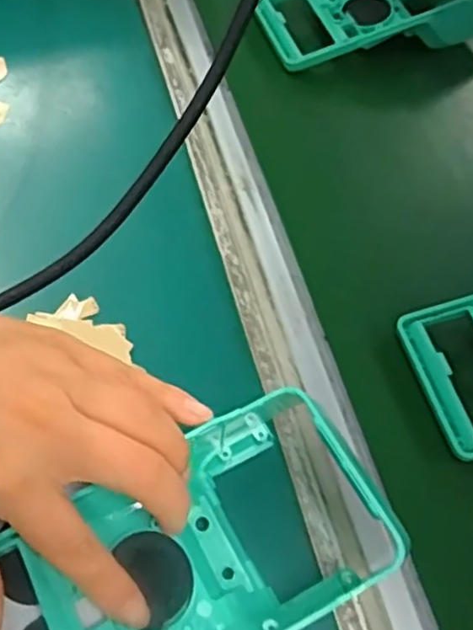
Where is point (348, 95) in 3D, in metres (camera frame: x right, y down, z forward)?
(0.077, -0.159, 0.487)

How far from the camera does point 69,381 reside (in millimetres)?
254

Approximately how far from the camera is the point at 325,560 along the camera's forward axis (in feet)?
1.06

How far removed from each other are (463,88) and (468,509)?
30.6cm

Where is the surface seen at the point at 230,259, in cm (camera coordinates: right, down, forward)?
(-0.6, -3.4, 39.2)

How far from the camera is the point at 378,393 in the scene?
15.22 inches

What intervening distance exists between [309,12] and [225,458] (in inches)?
14.35

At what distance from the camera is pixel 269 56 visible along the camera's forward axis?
1.588 feet

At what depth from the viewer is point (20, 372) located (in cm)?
25.0

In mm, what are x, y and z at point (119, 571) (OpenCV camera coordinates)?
(-47, 97, 264)

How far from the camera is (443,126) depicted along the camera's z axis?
1.622ft

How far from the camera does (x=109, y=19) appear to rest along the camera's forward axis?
0.49 m

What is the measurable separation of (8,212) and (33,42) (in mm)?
154

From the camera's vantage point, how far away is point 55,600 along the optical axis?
0.26 meters

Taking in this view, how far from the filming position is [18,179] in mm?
392
